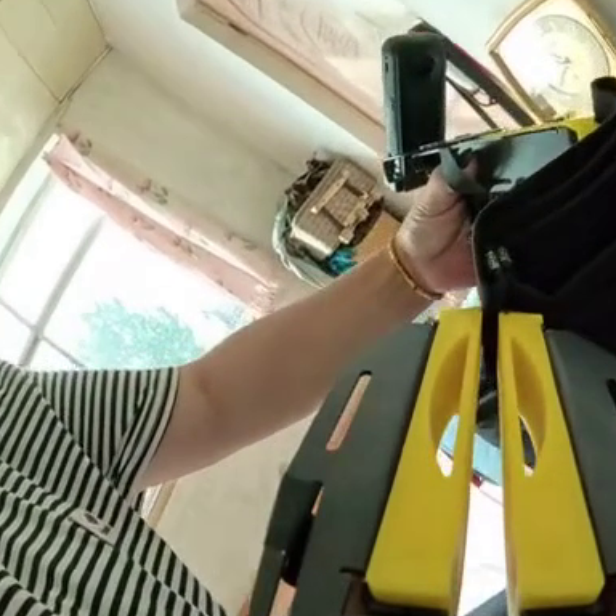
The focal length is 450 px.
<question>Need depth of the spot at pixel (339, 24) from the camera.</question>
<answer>1414 mm</answer>
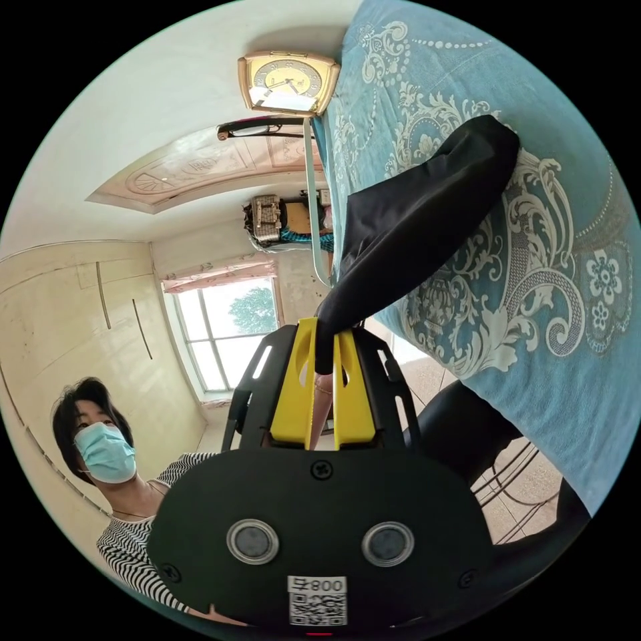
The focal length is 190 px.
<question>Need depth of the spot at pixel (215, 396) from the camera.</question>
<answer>3168 mm</answer>
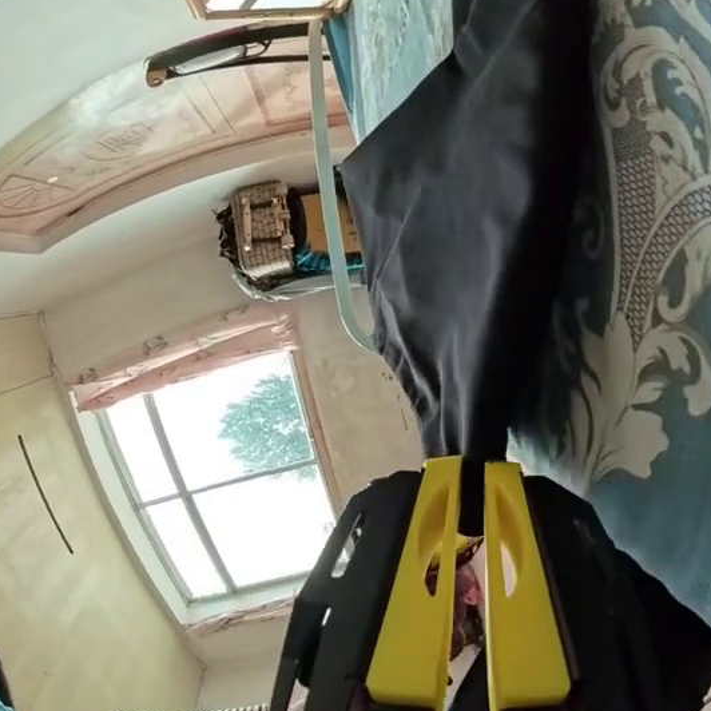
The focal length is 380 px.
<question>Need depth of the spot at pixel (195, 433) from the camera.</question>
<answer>2913 mm</answer>
